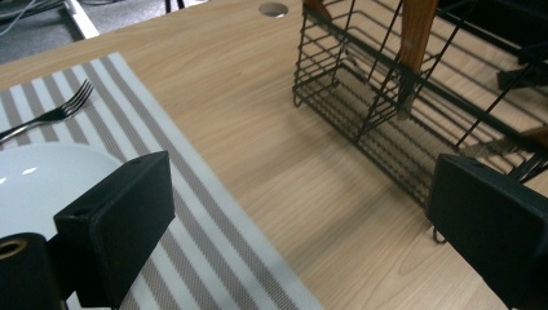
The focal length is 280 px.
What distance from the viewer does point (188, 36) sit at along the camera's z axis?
1.333 feet

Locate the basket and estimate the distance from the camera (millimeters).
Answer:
(389, 123), 321 millimeters

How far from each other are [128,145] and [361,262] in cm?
25.0

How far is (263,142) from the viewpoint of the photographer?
29.8cm

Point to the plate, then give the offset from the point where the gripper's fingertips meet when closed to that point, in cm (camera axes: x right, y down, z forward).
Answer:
(40, 187), offset (-22.0, 2.2, 13.8)

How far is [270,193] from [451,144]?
178 millimetres

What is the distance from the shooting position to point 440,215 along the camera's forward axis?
86mm

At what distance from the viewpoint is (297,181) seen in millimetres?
273

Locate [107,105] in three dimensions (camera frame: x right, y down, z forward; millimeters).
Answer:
(-191, -58, 321)

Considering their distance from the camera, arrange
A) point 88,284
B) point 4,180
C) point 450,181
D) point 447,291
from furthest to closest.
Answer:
point 4,180
point 447,291
point 450,181
point 88,284

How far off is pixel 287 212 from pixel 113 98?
0.244 m

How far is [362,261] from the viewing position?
0.758 ft

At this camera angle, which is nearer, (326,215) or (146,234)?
(146,234)

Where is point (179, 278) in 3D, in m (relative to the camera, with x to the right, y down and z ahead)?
(-0.074, 0.096, 0.218)

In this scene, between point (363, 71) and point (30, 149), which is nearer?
point (30, 149)

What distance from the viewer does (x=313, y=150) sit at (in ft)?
0.969

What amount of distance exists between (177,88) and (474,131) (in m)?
0.353

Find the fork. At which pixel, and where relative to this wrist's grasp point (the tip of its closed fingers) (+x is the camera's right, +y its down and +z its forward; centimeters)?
[52,115], offset (-25.1, -5.1, 19.0)

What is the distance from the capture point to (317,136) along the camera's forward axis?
30.7 centimetres

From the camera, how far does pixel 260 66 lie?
1.223ft
